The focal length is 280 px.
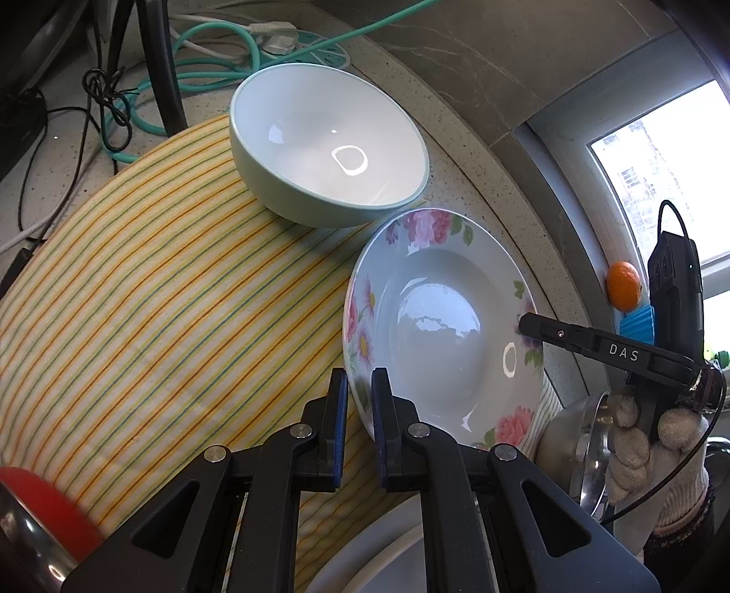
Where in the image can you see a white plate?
(374, 561)

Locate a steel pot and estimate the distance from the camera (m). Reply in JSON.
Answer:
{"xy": [575, 438], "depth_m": 0.171}

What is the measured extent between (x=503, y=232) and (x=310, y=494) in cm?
34.9

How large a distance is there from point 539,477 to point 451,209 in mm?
278

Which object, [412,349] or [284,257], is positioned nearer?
[284,257]

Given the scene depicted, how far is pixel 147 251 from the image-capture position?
0.117 meters

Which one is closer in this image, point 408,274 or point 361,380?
point 361,380

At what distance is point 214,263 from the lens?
134mm

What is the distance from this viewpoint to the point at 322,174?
0.477 ft

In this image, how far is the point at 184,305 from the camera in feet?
0.402

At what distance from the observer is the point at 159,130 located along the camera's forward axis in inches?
6.03

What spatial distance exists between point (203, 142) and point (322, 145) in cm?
8.0

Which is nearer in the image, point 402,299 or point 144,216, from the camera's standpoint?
point 144,216

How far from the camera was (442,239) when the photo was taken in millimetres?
193

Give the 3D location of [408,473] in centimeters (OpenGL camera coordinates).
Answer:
(1.3, -4.7, -6.6)

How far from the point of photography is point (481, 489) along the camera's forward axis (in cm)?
6.5

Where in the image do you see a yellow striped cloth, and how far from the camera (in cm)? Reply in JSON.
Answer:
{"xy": [160, 297], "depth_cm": 11.7}

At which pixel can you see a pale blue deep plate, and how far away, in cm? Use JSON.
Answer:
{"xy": [434, 319], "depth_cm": 19.3}

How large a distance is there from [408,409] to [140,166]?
195 mm

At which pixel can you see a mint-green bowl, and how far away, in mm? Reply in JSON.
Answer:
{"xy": [329, 146], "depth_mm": 149}

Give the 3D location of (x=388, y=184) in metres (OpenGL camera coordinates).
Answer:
(0.016, 0.065, -0.143)

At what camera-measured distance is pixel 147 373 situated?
0.353 feet
